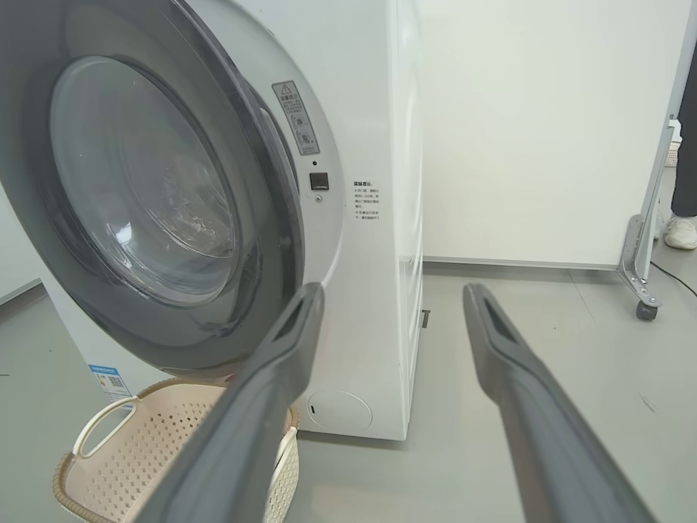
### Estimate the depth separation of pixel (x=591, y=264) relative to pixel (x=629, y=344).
22.2 cm

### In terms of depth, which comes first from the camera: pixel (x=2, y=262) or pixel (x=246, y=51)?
pixel (x=246, y=51)

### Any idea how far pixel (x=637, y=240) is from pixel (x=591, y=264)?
13.3 cm

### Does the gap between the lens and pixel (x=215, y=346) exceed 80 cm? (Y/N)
N

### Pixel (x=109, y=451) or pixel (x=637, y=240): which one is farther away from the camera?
pixel (x=637, y=240)

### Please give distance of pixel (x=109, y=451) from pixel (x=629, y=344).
105.8 cm

